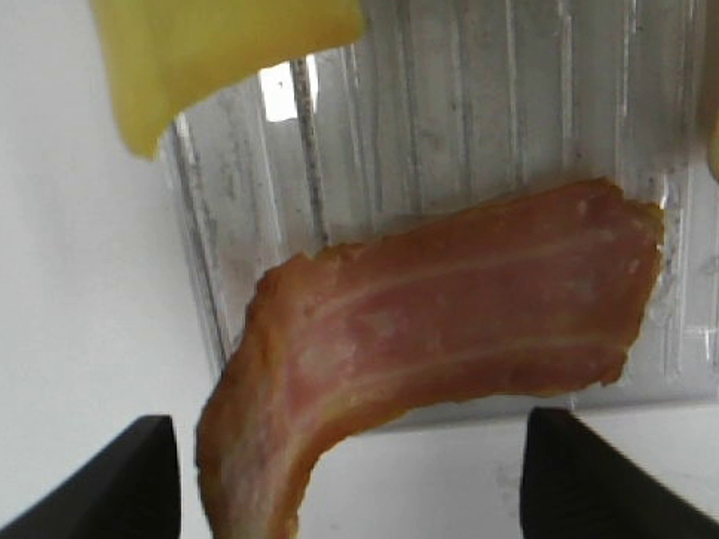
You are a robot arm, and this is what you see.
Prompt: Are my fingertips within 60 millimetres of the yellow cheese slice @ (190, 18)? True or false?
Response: False

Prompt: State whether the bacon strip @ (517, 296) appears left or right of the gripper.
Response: right

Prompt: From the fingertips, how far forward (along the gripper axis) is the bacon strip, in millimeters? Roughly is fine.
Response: 43

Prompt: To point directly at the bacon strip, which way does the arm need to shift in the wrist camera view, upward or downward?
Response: up

